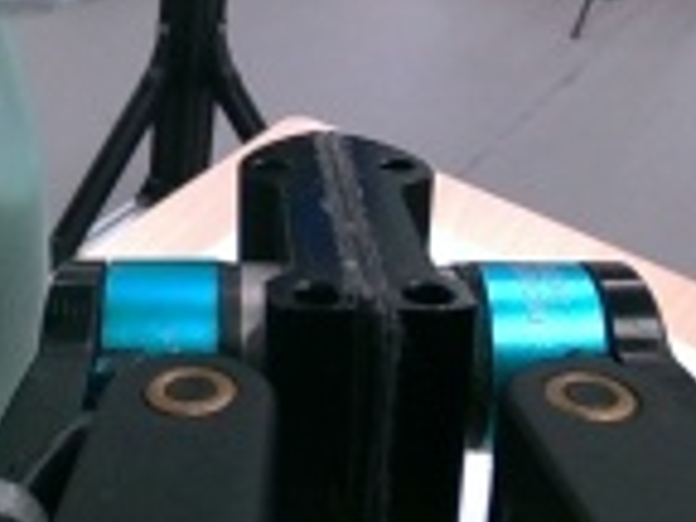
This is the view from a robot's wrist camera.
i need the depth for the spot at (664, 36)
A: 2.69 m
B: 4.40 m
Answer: A: 2.69 m
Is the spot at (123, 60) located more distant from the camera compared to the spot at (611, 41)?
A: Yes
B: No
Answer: B: No
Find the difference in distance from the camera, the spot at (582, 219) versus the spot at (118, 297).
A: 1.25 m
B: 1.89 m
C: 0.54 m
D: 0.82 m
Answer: B: 1.89 m
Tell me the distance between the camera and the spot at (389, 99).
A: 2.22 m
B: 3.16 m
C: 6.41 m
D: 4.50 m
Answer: A: 2.22 m
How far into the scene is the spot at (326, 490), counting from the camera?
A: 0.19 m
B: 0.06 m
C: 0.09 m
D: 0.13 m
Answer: C: 0.09 m
